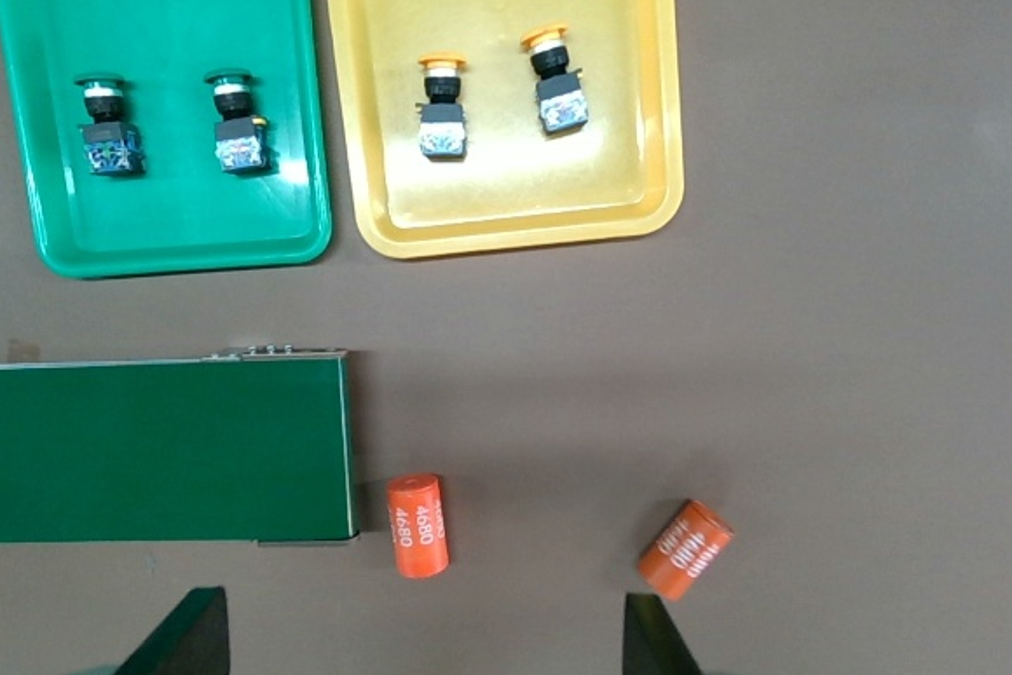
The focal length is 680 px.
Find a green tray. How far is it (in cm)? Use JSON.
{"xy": [161, 13], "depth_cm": 55.2}
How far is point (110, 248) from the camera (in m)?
0.59
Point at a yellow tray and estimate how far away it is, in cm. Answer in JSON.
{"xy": [526, 187], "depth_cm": 56.4}
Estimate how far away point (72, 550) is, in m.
0.63
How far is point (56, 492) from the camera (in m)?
0.55
